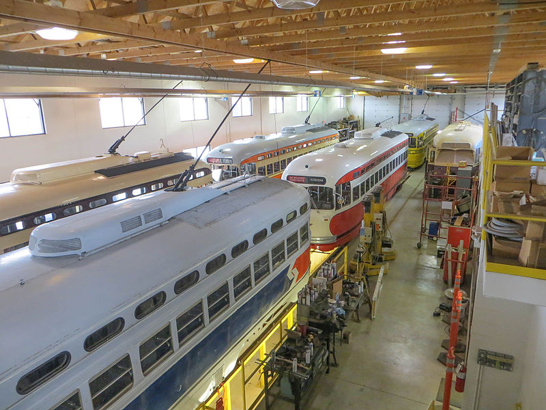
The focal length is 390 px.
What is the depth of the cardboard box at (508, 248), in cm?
373.6
